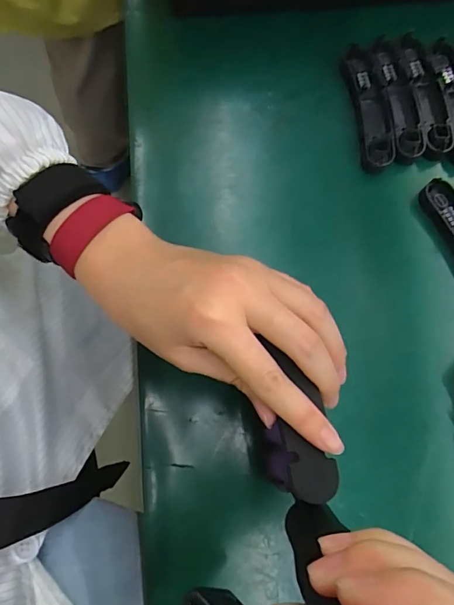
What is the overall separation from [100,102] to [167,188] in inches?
21.99

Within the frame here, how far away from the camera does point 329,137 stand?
37.4 centimetres

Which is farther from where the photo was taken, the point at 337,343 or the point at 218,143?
the point at 218,143

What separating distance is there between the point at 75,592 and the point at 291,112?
43.9 centimetres

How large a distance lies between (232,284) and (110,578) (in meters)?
0.278

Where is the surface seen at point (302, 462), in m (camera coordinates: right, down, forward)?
(0.038, 0.081, 0.213)

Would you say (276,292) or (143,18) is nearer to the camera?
(276,292)

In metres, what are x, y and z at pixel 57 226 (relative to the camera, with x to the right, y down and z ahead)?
(-0.097, -0.044, 0.243)

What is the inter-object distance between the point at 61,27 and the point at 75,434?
0.565 m

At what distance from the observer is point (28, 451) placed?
0.331 m

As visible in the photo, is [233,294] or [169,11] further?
[169,11]

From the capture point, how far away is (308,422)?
0.207 metres

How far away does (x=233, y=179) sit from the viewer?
1.200 ft

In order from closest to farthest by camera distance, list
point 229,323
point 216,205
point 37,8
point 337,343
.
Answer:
1. point 229,323
2. point 337,343
3. point 216,205
4. point 37,8

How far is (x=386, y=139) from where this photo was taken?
0.363 metres

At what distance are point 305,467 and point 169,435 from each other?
0.405 ft

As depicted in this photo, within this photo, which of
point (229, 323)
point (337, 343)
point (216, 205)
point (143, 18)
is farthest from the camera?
point (143, 18)

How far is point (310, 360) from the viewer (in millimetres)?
205

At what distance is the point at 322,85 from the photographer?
0.397m

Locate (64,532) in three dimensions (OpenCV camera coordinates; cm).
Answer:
(-13.4, 18.9, 34.7)

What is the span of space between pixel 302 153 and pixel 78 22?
17.36 inches

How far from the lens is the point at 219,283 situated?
8.14 inches

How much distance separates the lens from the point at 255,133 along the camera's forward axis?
0.380 meters
